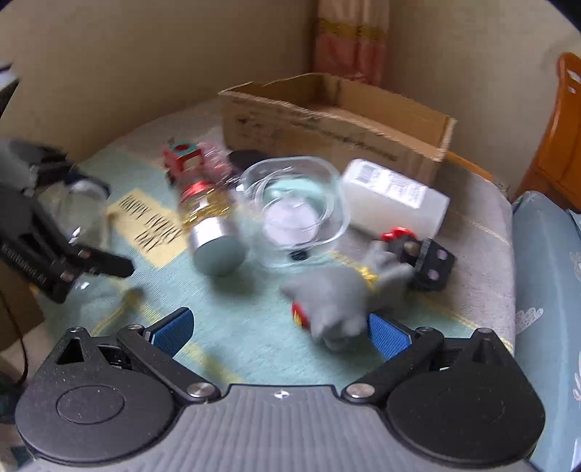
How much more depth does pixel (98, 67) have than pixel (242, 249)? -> 10.8 cm.
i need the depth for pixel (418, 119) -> 36.5 cm.
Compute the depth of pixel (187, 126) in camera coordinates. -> 37.0 cm.
